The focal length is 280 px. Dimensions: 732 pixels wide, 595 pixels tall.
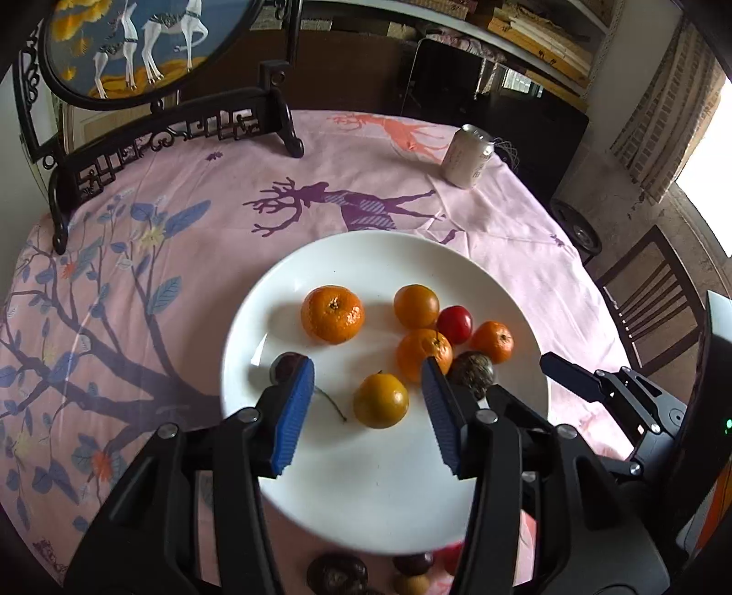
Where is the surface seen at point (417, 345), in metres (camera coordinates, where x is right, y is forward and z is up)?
(0.035, 0.190, -0.038)

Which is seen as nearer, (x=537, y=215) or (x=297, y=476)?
(x=297, y=476)

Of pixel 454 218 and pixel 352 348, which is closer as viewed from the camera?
pixel 352 348

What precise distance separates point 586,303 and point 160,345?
0.492 meters

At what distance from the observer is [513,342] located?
0.718 feet

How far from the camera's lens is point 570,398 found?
22.4cm

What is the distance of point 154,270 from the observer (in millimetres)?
214

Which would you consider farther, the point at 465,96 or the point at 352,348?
the point at 465,96

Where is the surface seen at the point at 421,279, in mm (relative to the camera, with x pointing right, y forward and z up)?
(51, 257, 10)

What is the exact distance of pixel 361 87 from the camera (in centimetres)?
83.3

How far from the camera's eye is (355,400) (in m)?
0.170

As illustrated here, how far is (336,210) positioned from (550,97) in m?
1.446

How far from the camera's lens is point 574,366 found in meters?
0.148

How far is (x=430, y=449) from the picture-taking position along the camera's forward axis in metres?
0.180

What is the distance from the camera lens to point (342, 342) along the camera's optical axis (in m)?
0.196

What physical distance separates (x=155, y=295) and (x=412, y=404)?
0.240 m

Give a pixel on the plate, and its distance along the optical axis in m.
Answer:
(256, 321), 0.188 m

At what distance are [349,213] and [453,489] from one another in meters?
0.282
